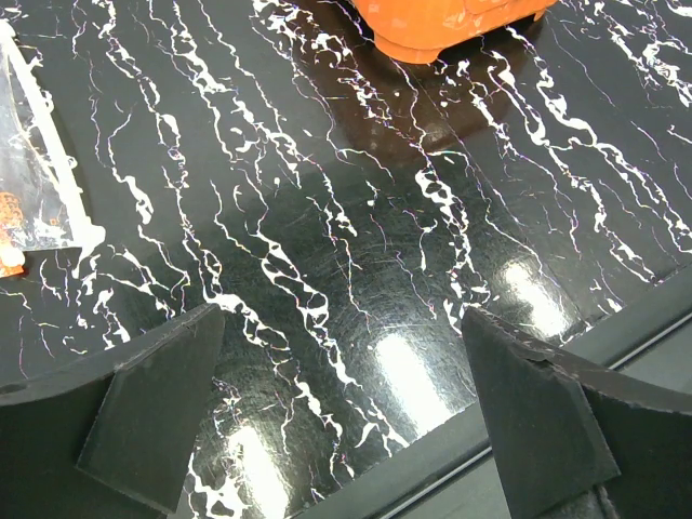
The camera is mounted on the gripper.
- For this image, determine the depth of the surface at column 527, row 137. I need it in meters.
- ~0.423 meters
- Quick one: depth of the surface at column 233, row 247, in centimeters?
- ~37.5 centimeters
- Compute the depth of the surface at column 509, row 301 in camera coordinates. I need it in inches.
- ~14.7 inches
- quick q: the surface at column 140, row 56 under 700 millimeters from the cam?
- yep
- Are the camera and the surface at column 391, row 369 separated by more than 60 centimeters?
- nope
